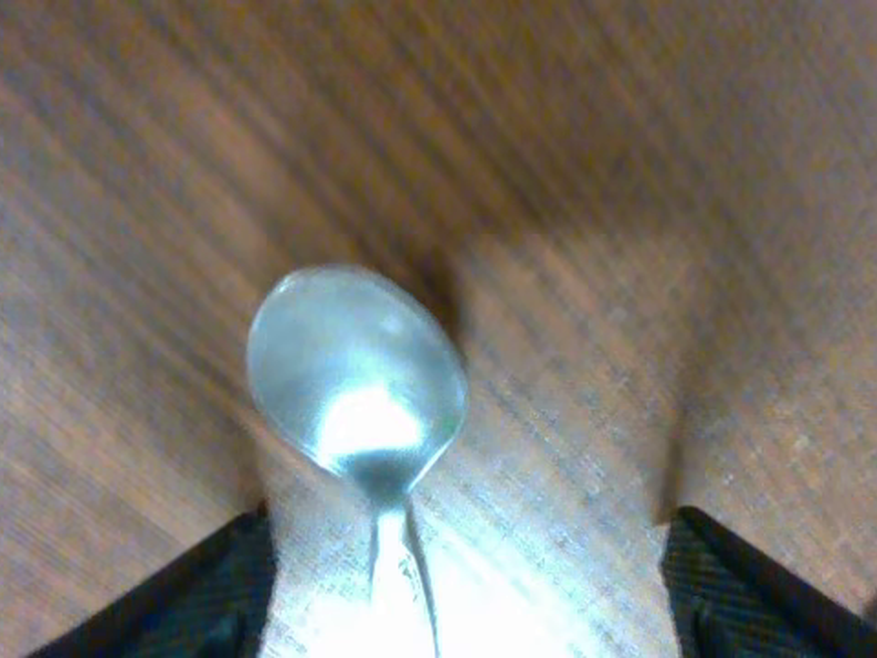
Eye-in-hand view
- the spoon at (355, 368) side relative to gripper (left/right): Left.
